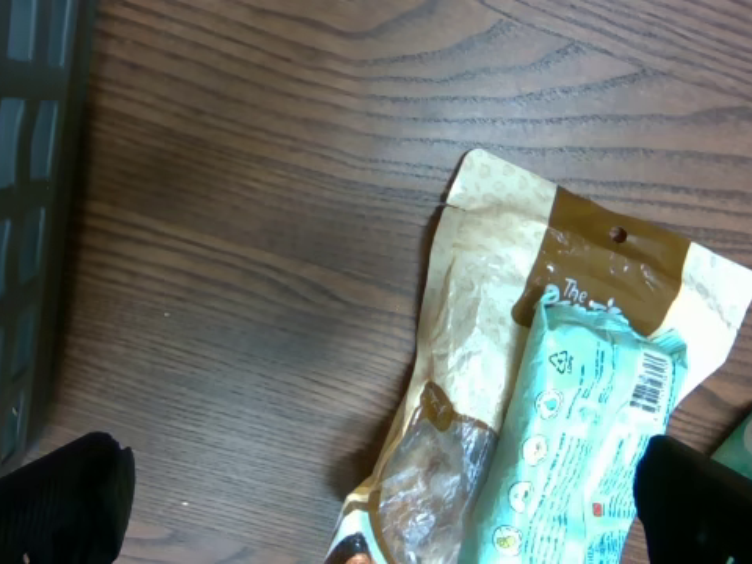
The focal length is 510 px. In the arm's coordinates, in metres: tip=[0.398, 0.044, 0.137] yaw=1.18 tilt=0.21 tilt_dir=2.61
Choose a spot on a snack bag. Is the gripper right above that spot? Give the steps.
Snack bag: pixel (530, 245)
Going straight down, the gripper lands at: (356, 279)
Error right in the picture ~ 0.073 m
Error up in the picture ~ 0.019 m
Picture right, in the arm's axes = (cos(yaw), sin(yaw)) = (cos(1.18), sin(1.18)) = (0.381, 0.925)
Picture up, in the arm's axes = (-sin(yaw), cos(yaw)) = (-0.925, 0.381)
Move = error right * picture right + error up * picture up = 0.073 * (0.381, 0.925) + 0.019 * (-0.925, 0.381) = (0.010, 0.075) m
New position = tip + move = (0.398, 0.044) + (0.010, 0.075) = (0.408, 0.119) m
Distance to move = sqrt(0.010**2 + 0.075**2) = 0.076 m
Lined up (within 0.02 m)? 0.076 >= 0.02, so no
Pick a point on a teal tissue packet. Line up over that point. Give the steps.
Teal tissue packet: pixel (600, 381)
Going straight down, the gripper lands at: (356, 279)
Error right in the picture ~ 0.099 m
Error up in the picture ~ -0.032 m
Picture right, in the arm's axes = (cos(yaw), sin(yaw)) = (cos(1.18), sin(1.18)) = (0.381, 0.925)
Picture up, in the arm's axes = (-sin(yaw), cos(yaw)) = (-0.925, 0.381)
Move = error right * picture right + error up * picture up = 0.099 * (0.381, 0.925) + (-0.032) * (-0.925, 0.381) = (0.067, 0.079) m
New position = tip + move = (0.398, 0.044) + (0.067, 0.079) = (0.465, 0.123) m
Distance to move = sqrt(0.067**2 + 0.079**2) = 0.104 m
Lined up to begin with (within 0.02 m)? 0.104 >= 0.02, so no
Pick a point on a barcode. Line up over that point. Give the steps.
Barcode: pixel (652, 381)
Going straight down, the gripper lands at: (356, 279)
Error right in the picture ~ 0.125 m
Error up in the picture ~ -0.035 m
Picture right, in the arm's axes = (cos(yaw), sin(yaw)) = (cos(1.18), sin(1.18)) = (0.381, 0.925)
Picture up, in the arm's axes = (-sin(yaw), cos(yaw)) = (-0.925, 0.381)
Move = error right * picture right + error up * picture up = 0.125 * (0.381, 0.925) + (-0.035) * (-0.925, 0.381) = (0.080, 0.102) m
New position = tip + move = (0.398, 0.044) + (0.080, 0.102) = (0.478, 0.146) m
Distance to move = sqrt(0.080**2 + 0.102**2) = 0.130 m
Lined up to begin with (within 0.02 m)? 0.130 >= 0.02, so no
